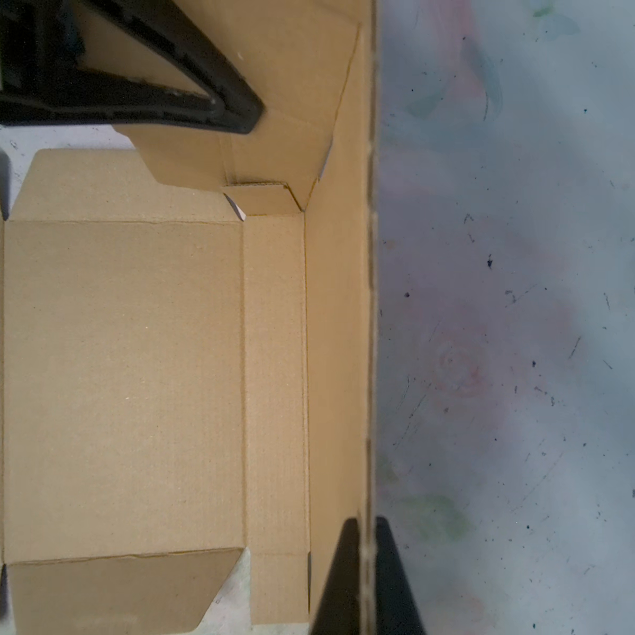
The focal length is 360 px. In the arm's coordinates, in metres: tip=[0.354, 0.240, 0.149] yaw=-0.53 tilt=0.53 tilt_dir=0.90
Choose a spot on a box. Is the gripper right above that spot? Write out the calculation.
Box: pixel (142, 366)
Where the gripper would land: (340, 430)
Error right in the picture: about -0.119 m
Error up in the picture: about 0.038 m
Picture right, in the arm's axes = (cos(yaw), sin(yaw)) = (cos(-0.53), sin(-0.53)) = (0.863, -0.506)
Picture up, in the arm's axes = (-sin(yaw), cos(yaw)) = (0.506, 0.863)
Move = error right * picture right + error up * picture up = -0.119 * (0.863, -0.506) + 0.038 * (0.506, 0.863) = (-0.083, 0.093) m
Goal = tip + move = (0.354, 0.240) + (-0.083, 0.093) = (0.271, 0.333) m
Distance to move = sqrt((-0.083)^2 + 0.093^2) = 0.125 m
Lined up (within 0.02 m)? 0.125 >= 0.02, so no
